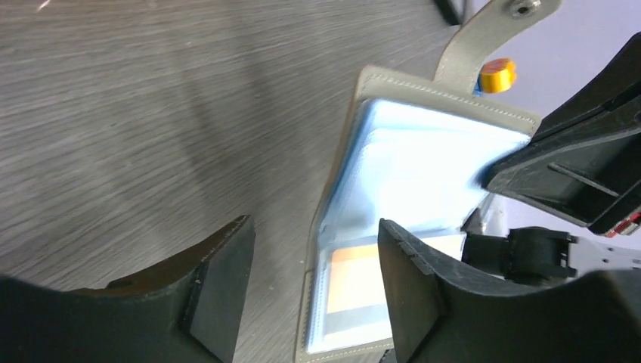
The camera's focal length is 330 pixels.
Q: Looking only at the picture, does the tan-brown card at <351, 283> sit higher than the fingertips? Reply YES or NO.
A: NO
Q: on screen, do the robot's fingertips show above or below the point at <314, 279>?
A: above
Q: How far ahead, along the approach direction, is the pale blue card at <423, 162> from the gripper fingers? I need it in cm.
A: 2.1 cm
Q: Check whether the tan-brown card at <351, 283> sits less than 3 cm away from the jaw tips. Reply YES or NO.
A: NO
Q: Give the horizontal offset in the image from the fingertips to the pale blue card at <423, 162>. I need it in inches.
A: right by 2.0 in
